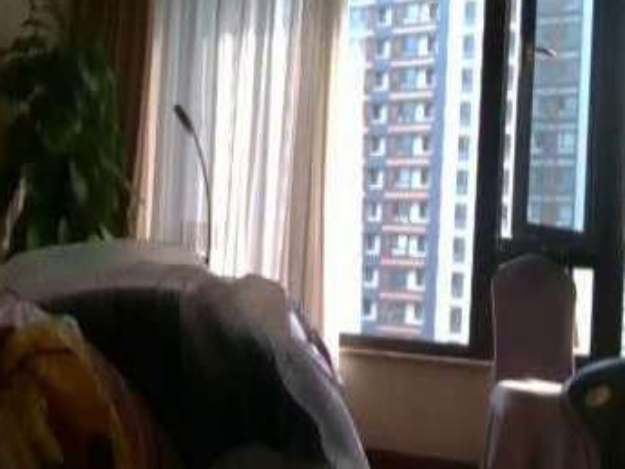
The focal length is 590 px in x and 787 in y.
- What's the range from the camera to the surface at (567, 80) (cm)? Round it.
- About 304cm.
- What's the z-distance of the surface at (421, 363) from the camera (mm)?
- Approximately 2941mm.
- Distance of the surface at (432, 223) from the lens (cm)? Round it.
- That's 321cm.
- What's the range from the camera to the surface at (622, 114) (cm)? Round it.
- 295cm or so.
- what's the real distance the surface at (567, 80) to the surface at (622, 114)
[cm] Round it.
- Approximately 29cm.
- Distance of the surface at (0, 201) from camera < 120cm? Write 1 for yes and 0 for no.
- 0
